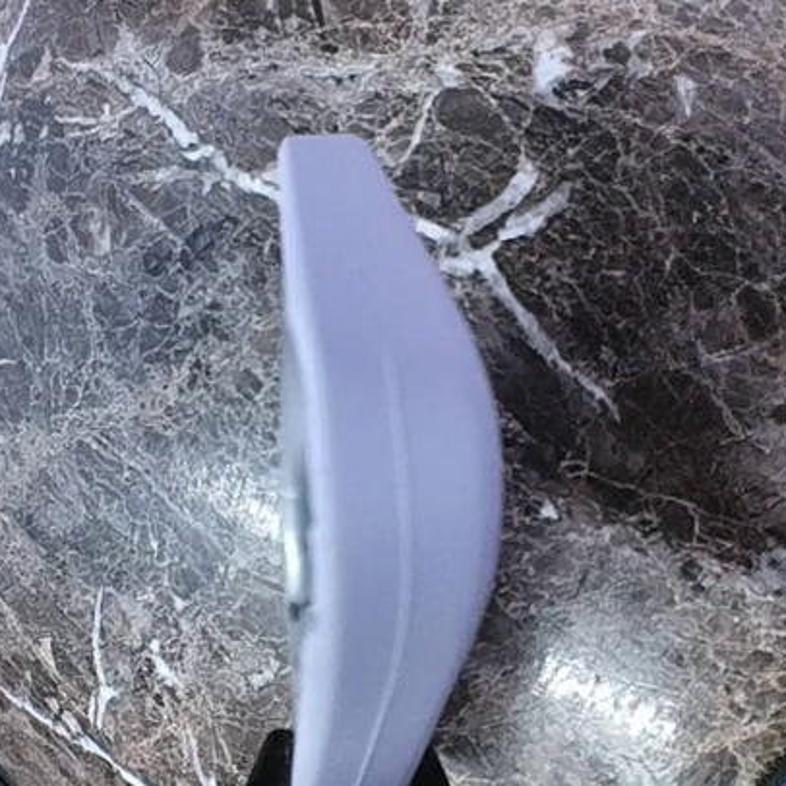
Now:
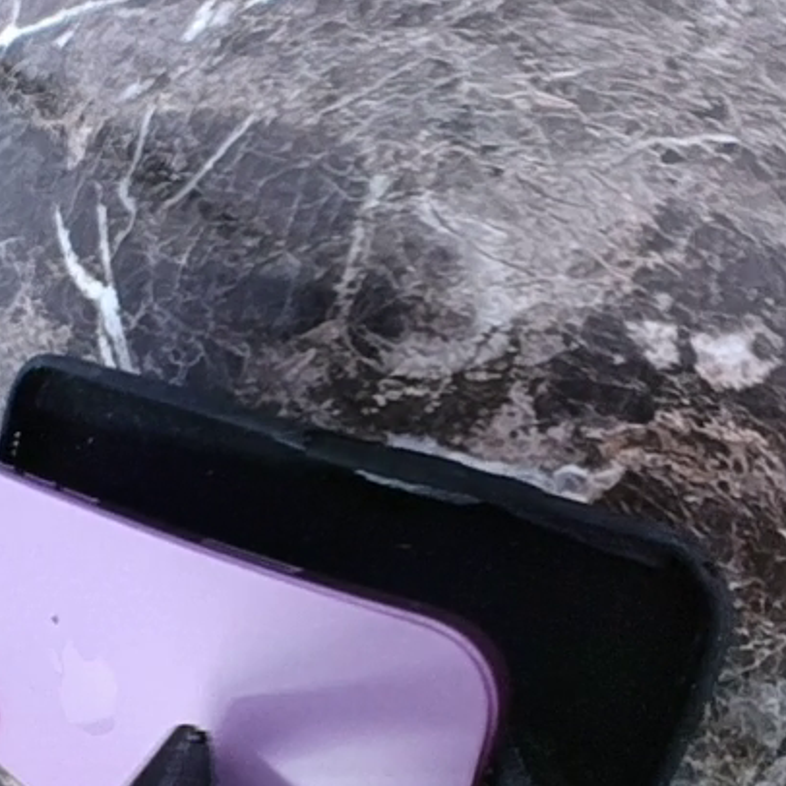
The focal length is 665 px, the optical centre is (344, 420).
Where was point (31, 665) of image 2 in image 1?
out of view
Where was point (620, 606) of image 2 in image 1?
out of view
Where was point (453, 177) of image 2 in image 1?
out of view
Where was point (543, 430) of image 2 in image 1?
out of view
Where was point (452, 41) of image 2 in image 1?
out of view
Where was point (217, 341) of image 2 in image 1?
out of view
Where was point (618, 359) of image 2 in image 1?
out of view
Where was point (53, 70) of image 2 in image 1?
out of view
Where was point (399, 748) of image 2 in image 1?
out of view
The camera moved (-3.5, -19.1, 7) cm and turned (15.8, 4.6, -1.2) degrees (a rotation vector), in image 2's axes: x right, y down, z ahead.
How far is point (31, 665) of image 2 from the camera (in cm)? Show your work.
Match in image 1: out of view, so can't triangulate
Depth by eye ≈ 11.8 cm
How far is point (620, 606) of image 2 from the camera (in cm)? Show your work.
Match in image 1: out of view, so can't triangulate
Depth by eye ≈ 9.6 cm
